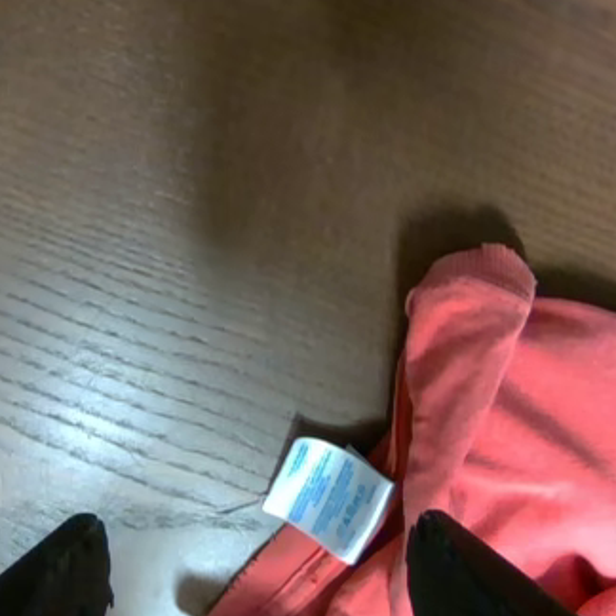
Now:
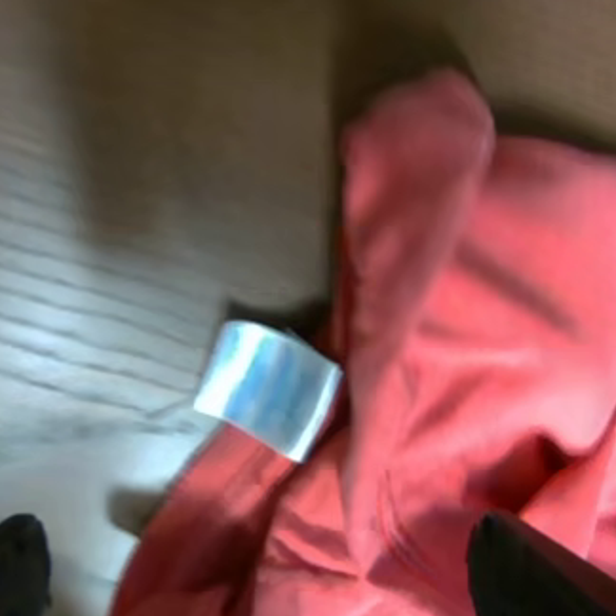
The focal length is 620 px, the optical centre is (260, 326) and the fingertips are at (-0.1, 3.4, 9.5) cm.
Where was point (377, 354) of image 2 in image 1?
[428, 479]
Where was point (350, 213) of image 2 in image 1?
[410, 359]
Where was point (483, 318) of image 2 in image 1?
[522, 454]
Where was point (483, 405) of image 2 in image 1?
[522, 530]
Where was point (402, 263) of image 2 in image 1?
[452, 404]
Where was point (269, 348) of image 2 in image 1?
[332, 462]
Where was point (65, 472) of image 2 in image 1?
[143, 556]
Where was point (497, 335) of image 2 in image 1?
[534, 469]
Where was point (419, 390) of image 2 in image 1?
[463, 513]
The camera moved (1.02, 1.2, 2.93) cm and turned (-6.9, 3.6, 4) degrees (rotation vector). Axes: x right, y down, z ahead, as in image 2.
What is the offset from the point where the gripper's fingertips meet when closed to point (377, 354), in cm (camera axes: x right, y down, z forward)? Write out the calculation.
Same point in image 1: (428, 479)
Lens distortion: small
With the camera's turn undone = (428, 479) rotated by (6.9, -3.6, -4) degrees = (391, 390)
Parallax in y = 390 − 354 = 36 px
Pixels from centre = 390 − 326 = 64 px
Depth = (focal length × move down − pixels from centre × move ahead) / parallax = (620 × 1.2 − 64 × 2.93) / 36 = (744 − 187.52) / 36 = 556.48 / 36 = 15.5 cm
Right of the camera = (x − centre x) × depth / focal length = (377 − 260) × 15.5 / 620 = 2.9 cm
Down from the camera = (y − centre y) × depth / focal length = (354 − 326) × 15.5 / 620 = 0.7 cm
Offset = (right, down, depth) − fingertips = (2.9, 0.7, 15.5) − (-0.1, 3.4, 9.5) = (3.0, -2.7, 6.0) cm
Between the fingers? no
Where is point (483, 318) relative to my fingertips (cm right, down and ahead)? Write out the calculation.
Same point in image 1: (522, 454)
Lens distortion: small
With the camera's turn undone = (522, 454) rotated by (6.9, -3.6, -4) degrees = (479, 359)
Parallax in y = 359 − 318 = 41 px
Pixels from centre = 359 − 326 = 33 px
Depth = (focal length × move down − pixels from centre × move ahead) / parallax = (620 × 1.2 − 33 × 2.93) / 41 = (744 − 96.69) / 41 = 647.31 / 41 = 15.8 cm
Right of the camera = (x − centre x) × depth / focal length = (483 − 260) × 15.8 / 620 = 5.7 cm
Down from the camera = (y − centre y) × depth / focal length = (318 − 326) × 15.8 / 620 = -0.2 cm
Offset = (right, down, depth) − fingertips = (5.7, -0.2, 15.8) − (-0.1, 3.4, 9.5) = (5.8, -3.6, 6.3) cm
Between the fingers? no
